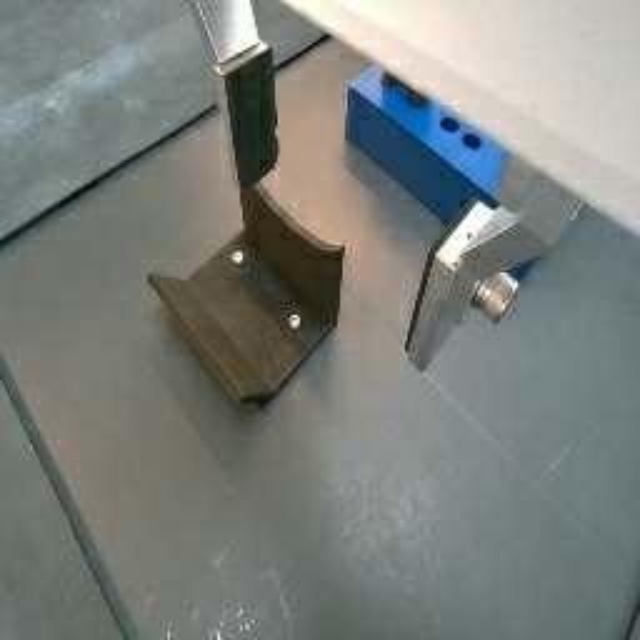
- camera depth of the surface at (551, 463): 29 cm
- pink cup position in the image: no pink cup visible
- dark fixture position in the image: (253, 313)
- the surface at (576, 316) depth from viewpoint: 35 cm
